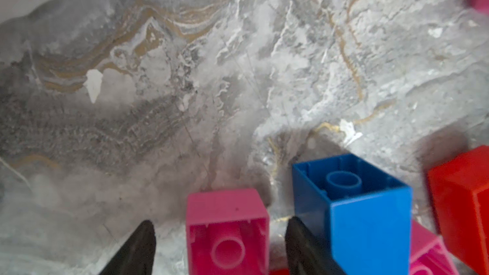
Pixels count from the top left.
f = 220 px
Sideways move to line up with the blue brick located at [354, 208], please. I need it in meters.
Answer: right by 0.05 meters
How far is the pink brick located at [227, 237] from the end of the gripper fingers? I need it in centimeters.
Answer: 1 centimeter
